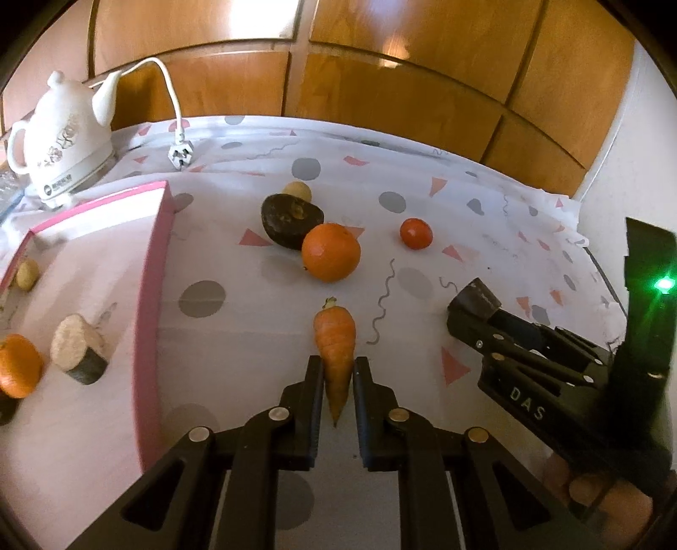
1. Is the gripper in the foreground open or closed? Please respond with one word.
Open
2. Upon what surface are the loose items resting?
A table covered with a patterned cloth
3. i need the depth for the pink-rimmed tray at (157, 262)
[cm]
13.9
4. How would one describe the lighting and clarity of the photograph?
The scene is adequately lit and mostly clear, with bright reflections on the wooden panels in the background.
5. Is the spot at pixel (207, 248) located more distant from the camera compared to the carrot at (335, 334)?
yes
